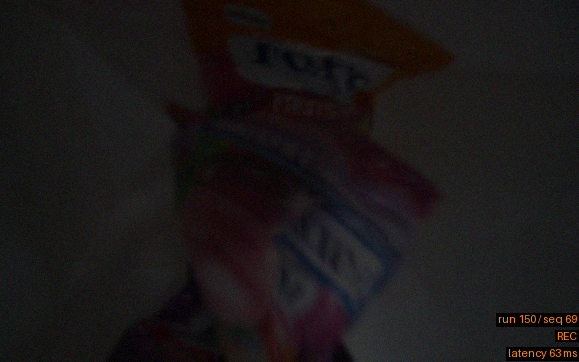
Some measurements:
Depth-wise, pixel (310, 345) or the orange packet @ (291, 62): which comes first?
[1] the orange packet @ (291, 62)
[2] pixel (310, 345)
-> 2
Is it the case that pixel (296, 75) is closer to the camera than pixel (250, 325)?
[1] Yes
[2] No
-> 2
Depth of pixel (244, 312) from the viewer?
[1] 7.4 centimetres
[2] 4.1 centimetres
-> 1
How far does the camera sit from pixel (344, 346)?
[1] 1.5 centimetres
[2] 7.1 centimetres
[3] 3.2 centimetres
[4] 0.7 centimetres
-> 2
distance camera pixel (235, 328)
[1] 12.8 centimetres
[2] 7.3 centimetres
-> 2
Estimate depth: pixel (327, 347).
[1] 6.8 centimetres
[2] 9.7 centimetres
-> 1
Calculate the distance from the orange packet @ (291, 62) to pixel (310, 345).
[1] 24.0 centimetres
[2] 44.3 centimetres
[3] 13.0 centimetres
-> 3
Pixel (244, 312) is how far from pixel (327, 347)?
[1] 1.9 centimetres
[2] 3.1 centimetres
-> 2
